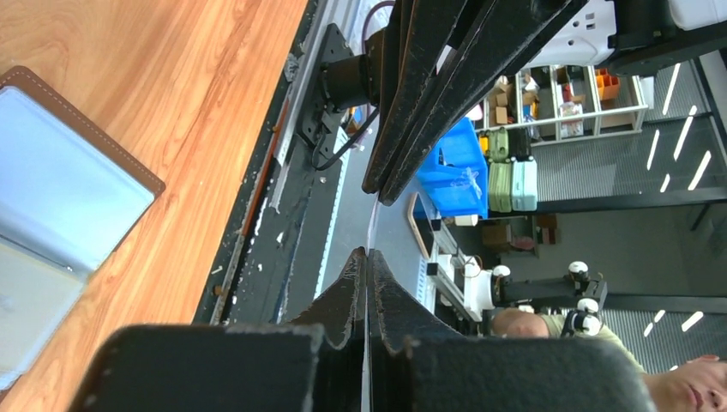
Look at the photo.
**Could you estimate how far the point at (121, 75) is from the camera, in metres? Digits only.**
0.263

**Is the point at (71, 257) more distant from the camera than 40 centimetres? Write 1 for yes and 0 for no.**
0

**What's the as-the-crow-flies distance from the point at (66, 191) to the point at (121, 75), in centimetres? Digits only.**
9.8

